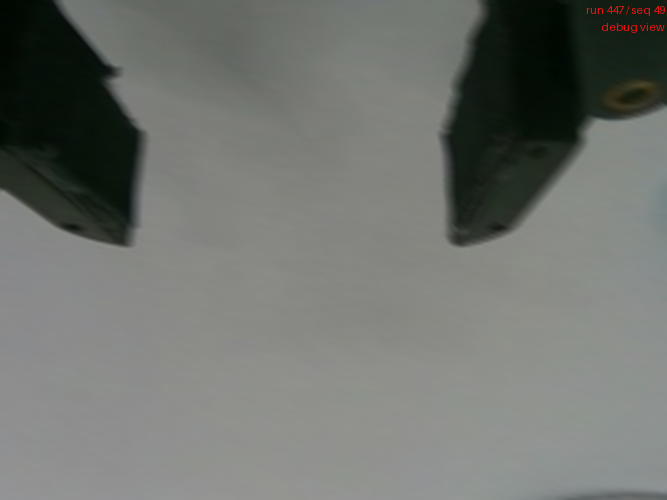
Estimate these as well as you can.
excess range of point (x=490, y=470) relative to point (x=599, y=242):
5.4 centimeters
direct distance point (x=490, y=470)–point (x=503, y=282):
8.6 centimeters
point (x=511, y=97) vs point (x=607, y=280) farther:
Point (x=607, y=280)
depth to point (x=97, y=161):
8.5 centimeters
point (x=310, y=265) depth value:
16.0 centimeters
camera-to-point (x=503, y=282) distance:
16.1 centimeters
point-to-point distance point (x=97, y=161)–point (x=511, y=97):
6.1 centimeters
